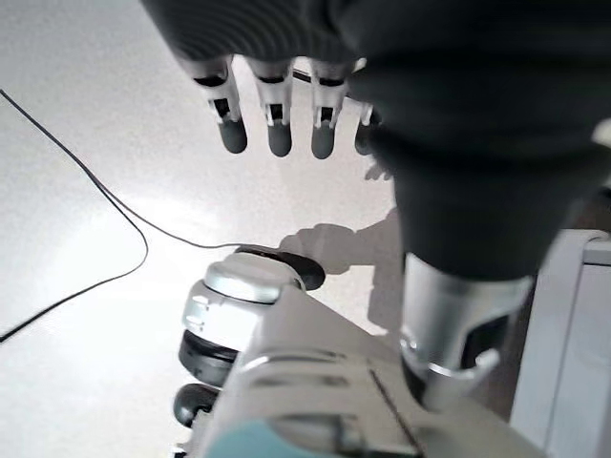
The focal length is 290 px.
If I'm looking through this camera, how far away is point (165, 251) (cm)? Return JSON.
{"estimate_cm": 60.4}
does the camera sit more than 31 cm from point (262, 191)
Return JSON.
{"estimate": true}
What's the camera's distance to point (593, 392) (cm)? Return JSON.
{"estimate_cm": 42.1}
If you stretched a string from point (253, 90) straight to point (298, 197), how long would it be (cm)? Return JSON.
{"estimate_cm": 25.7}
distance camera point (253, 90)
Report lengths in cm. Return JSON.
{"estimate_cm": 65.9}
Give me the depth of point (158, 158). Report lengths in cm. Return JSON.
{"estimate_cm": 62.2}
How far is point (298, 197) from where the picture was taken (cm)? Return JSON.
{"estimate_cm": 65.0}
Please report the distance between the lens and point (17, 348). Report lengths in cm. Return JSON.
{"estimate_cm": 55.4}
